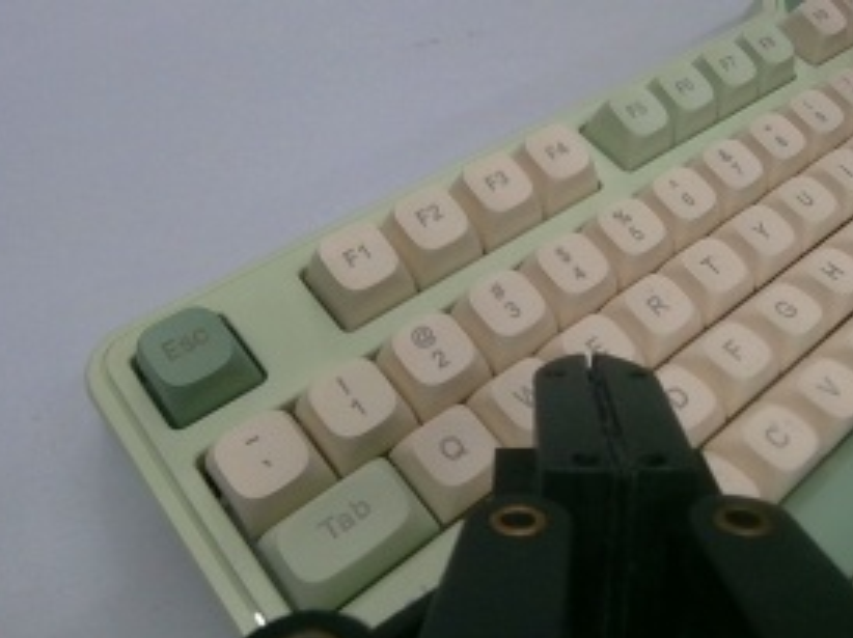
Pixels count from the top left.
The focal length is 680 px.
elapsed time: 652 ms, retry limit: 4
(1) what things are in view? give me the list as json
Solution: ["keyboard", "black gripper", "pale bluish-grey surface"]
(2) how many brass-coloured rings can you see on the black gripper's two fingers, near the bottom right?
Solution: there are two brass-coloured rings on the fingers.
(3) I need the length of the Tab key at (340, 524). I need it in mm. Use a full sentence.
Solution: At full length, the Tab key at (340, 524) measures close to 28mm.
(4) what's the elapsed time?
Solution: 652 ms
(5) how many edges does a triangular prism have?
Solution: a triangular prism has nine edges.
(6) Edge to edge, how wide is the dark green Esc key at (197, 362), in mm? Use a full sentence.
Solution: The real width of the dark green Esc key at (197, 362) is roughly 20mm.
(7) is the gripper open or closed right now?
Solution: the gripper is closed, with its fingers pressed together.
